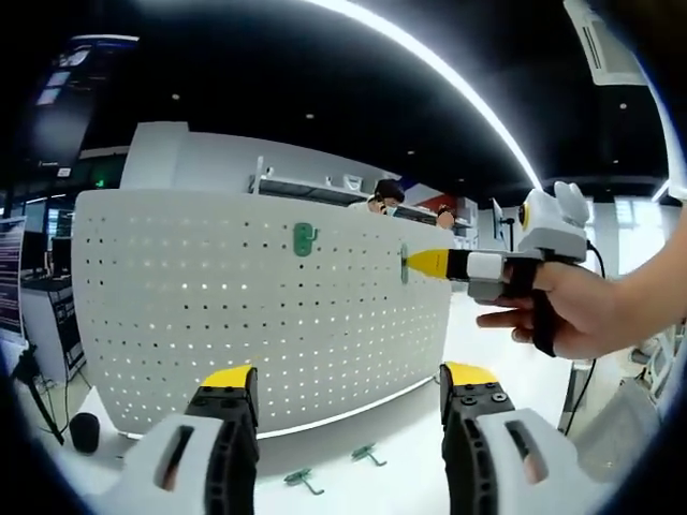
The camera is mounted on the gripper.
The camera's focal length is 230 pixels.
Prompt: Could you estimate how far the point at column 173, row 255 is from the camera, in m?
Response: It's roughly 0.21 metres from the lens.

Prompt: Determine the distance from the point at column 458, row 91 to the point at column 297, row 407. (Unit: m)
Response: Roughly 2.41 metres in a straight line.

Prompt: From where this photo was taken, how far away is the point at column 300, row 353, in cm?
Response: It's about 30 centimetres away.

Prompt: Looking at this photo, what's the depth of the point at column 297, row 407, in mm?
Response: The point at column 297, row 407 sits about 304 millimetres away.

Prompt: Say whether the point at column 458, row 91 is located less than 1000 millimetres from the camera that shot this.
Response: no

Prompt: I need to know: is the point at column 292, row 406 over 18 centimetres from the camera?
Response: yes

